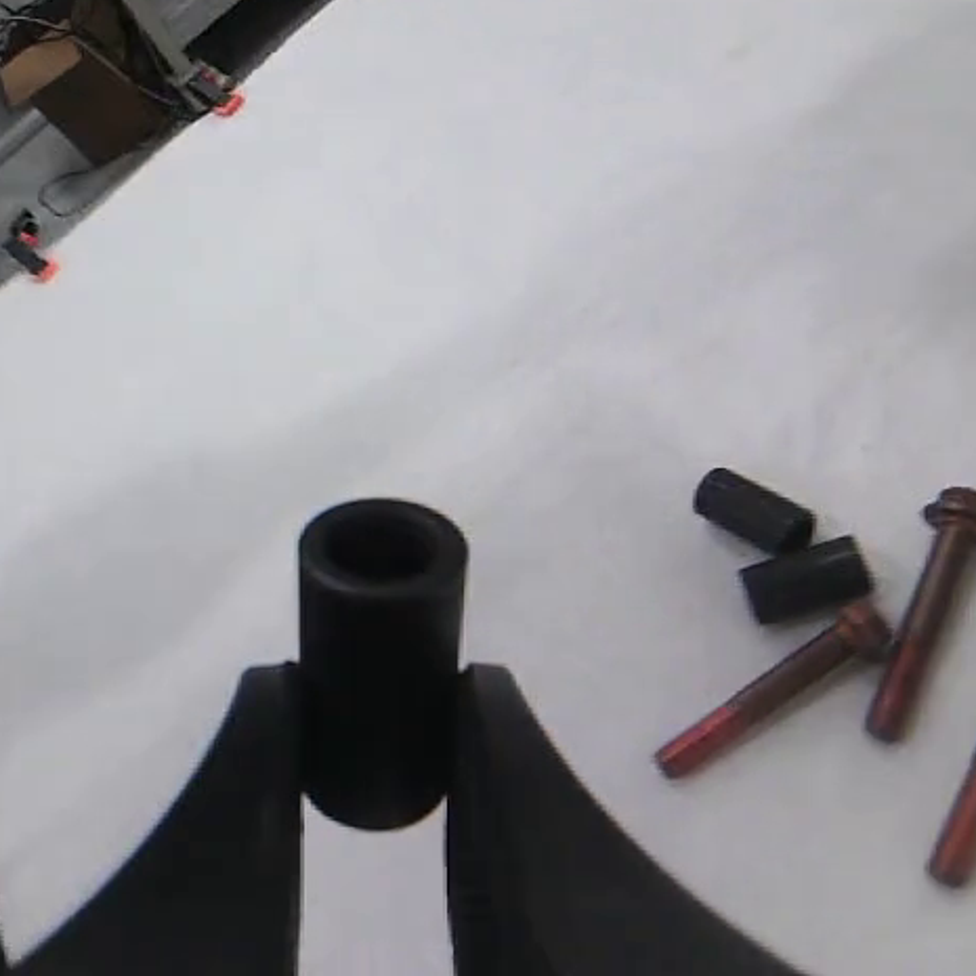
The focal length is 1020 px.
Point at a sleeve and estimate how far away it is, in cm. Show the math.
Pixel: (383, 622)
Edge pixels: (384, 498), (384, 830)
Size in pixels = 830 - 498 = 332 px
Real size: about 3.6 cm
Distance = focal length * real size / size in pixels = 1020 * 3.6 / 332 = 11.1 cm
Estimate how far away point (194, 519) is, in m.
0.461
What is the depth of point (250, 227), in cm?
58.3
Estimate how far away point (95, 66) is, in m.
2.288
